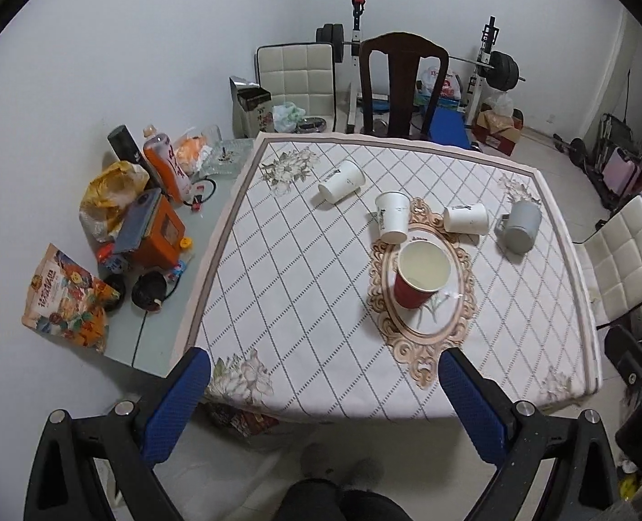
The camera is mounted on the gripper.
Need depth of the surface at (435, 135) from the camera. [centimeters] ~155.2 cm
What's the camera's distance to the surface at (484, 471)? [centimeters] ~78.8 cm
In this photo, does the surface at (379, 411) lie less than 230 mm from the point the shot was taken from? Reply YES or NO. NO
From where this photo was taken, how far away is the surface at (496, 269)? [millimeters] ~505 mm
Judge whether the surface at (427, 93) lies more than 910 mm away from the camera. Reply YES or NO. YES
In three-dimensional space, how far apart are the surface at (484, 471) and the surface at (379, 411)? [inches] ~39.5 in
